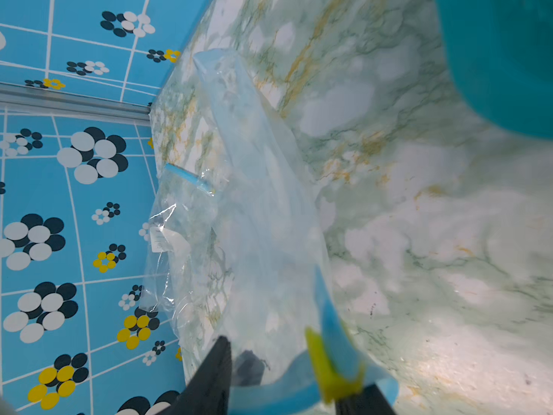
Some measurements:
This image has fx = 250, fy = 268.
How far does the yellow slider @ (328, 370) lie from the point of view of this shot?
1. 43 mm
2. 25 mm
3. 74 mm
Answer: 3
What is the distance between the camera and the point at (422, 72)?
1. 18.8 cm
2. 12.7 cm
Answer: 1
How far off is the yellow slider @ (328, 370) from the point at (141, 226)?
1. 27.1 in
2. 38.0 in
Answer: 1
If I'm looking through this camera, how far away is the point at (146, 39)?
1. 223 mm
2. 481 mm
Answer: 2
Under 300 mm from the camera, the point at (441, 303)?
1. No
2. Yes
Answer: 2
